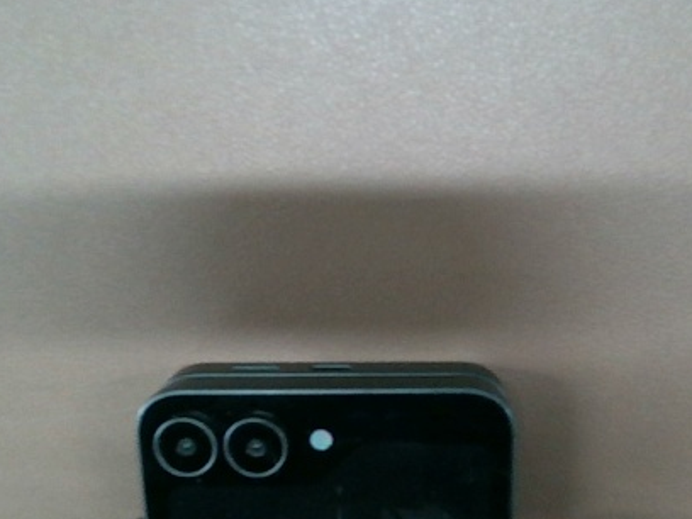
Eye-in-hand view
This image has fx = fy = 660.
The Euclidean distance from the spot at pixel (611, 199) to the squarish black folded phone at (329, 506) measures 0.078 m.
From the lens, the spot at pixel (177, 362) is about 0.135 m away.
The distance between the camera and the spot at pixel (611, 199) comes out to 0.121 m.
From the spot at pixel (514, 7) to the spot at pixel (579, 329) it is 0.061 m.
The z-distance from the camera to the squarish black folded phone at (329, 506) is 0.120 m.
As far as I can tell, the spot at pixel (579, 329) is 0.126 m from the camera.
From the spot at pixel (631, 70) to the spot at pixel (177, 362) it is 0.104 m.
